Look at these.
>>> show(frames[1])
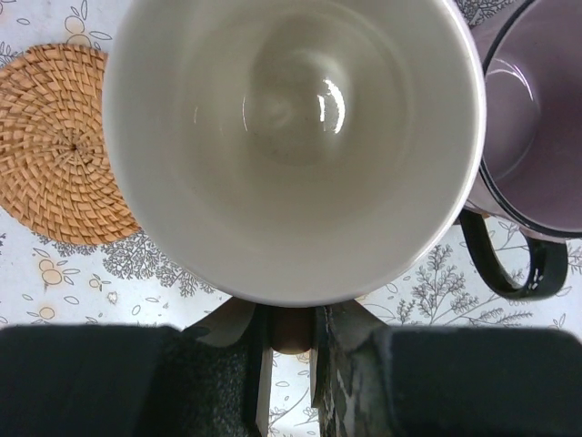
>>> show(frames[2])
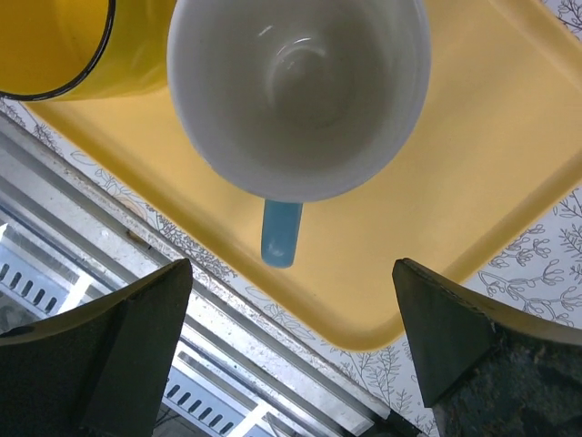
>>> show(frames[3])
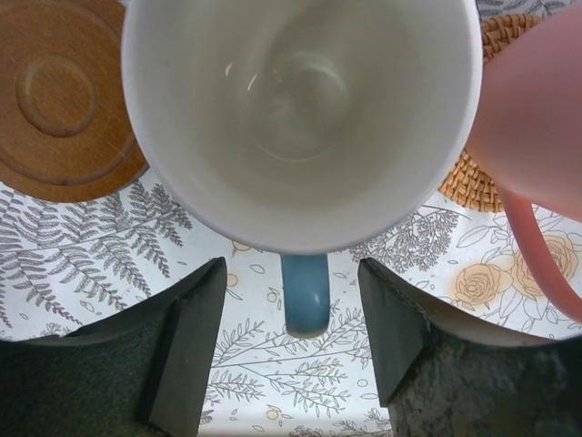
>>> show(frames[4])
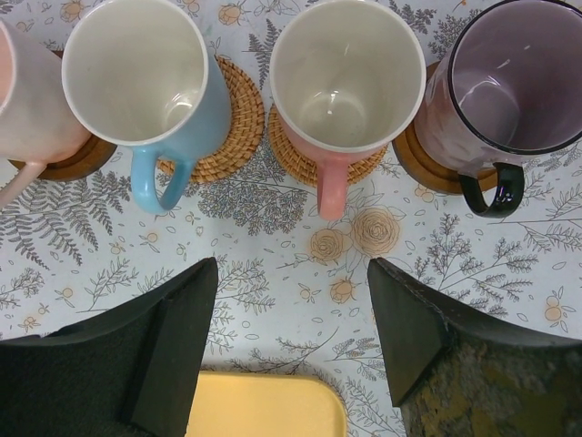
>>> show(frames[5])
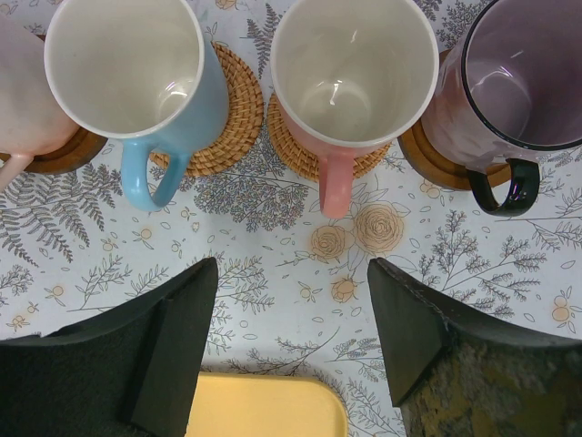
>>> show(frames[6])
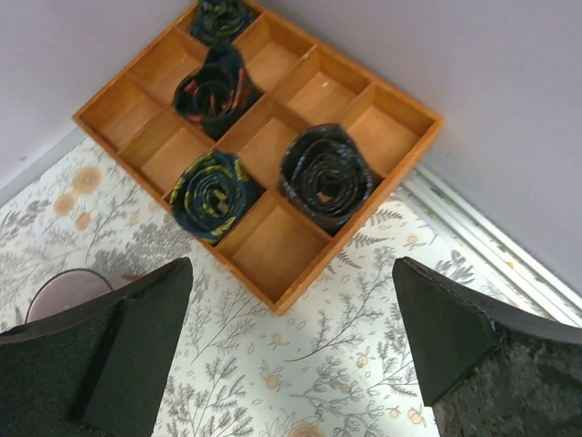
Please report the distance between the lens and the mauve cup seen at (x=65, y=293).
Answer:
32.2 centimetres.
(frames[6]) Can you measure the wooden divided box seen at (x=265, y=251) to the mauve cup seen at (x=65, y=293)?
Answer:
19.4 centimetres.
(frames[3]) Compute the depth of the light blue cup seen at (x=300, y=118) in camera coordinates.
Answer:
17.4 centimetres.
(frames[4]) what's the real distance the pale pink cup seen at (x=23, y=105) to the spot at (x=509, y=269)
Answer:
36.5 centimetres.
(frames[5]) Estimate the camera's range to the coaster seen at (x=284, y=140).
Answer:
27.6 centimetres.
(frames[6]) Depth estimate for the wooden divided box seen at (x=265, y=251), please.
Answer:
39.3 centimetres.
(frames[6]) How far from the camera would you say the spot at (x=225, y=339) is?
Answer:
37.6 centimetres.
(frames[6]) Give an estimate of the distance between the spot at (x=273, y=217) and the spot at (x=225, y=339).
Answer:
14.1 centimetres.
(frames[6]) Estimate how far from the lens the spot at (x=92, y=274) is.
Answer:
31.3 centimetres.
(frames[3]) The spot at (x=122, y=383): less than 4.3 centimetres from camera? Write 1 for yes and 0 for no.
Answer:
0
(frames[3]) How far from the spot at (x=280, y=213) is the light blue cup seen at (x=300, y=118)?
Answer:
8.9 centimetres.
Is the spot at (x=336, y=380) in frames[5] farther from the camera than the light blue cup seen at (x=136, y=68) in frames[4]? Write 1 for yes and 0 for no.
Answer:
1
